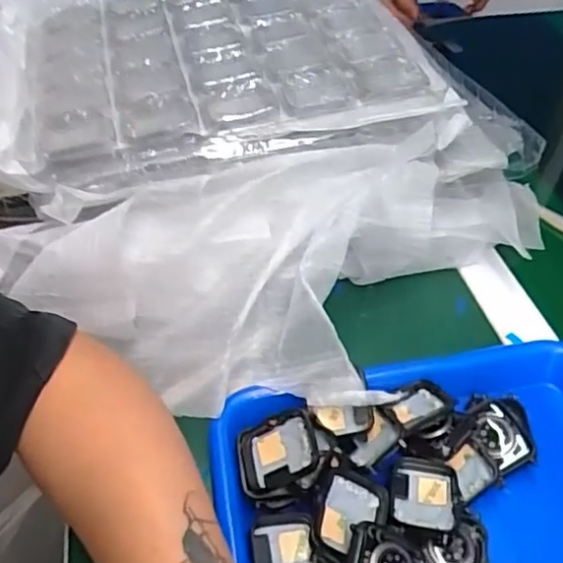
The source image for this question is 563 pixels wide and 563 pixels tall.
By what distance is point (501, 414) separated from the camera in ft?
1.201

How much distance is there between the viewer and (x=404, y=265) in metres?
0.462

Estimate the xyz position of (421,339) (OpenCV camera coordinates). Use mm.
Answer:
(104, 42, 448)

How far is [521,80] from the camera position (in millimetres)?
971

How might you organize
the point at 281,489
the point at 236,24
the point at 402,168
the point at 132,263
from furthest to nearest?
the point at 236,24, the point at 402,168, the point at 132,263, the point at 281,489

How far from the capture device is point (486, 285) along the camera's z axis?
19.55 inches

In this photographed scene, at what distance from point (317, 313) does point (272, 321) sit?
5.2cm

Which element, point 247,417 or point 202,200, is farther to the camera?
point 202,200

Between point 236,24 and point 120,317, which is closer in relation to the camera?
point 120,317

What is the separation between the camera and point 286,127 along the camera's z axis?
15.81 inches

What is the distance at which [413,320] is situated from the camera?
0.452 metres

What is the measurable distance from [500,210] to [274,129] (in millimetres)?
185

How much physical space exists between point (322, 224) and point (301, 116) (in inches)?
3.26

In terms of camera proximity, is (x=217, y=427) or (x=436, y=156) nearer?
(x=217, y=427)

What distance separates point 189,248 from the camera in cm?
38.7

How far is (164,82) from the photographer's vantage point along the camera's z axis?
43.3 cm

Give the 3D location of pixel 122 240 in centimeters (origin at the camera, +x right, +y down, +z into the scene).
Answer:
(-10.0, -2.6, 38.0)

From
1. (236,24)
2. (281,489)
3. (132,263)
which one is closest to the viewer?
(281,489)

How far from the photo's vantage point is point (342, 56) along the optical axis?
45.7 cm

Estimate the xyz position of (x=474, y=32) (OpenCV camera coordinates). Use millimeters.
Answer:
(304, -391, 930)

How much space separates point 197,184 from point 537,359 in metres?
0.252

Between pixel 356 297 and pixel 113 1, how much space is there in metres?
0.349

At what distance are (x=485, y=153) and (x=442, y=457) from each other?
233mm
